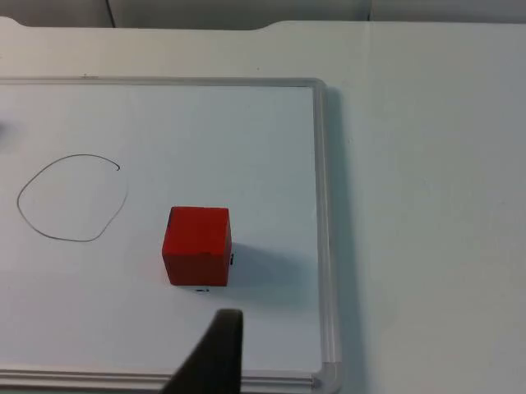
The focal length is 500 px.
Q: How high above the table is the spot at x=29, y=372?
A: Around 0.000 m
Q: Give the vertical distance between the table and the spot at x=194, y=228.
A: Around 0.060 m
